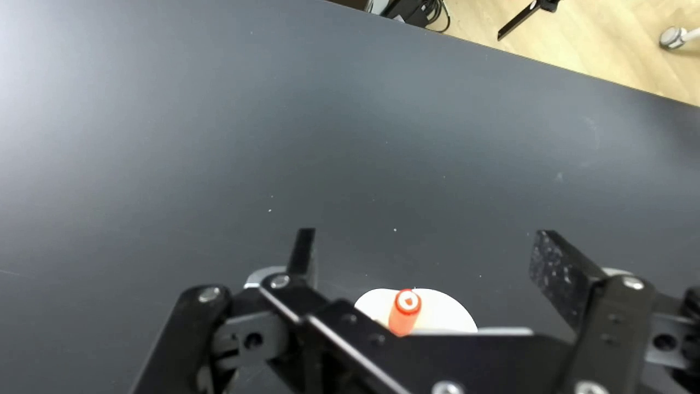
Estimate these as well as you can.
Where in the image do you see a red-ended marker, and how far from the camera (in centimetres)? (406, 312), 25.0 centimetres
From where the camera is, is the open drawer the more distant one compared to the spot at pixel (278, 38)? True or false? not in view
